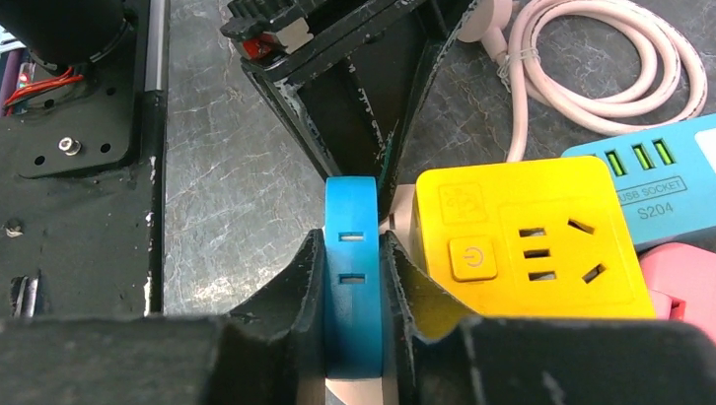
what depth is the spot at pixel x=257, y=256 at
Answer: 22.2 cm
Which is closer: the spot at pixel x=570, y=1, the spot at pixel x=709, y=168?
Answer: The spot at pixel x=709, y=168
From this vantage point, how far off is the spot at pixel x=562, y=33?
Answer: 24.9 cm
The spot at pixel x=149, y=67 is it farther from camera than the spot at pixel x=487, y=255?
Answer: Yep
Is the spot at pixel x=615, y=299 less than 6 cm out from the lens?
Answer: Nope
